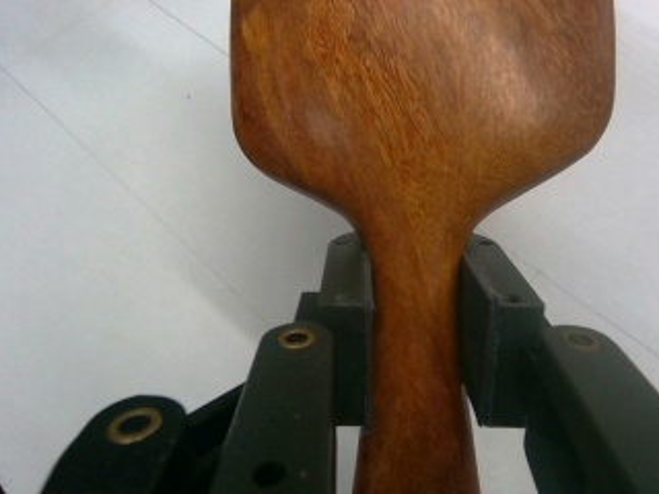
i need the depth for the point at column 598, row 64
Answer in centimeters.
7.6 cm

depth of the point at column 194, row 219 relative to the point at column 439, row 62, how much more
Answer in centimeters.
14.3 cm

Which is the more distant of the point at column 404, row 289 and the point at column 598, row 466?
the point at column 404, row 289

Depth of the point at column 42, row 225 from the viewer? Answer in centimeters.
22.8 cm

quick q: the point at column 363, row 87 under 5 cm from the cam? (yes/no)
no

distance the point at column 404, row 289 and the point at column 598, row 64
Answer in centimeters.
5.4 cm

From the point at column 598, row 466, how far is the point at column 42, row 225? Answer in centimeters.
24.9 cm

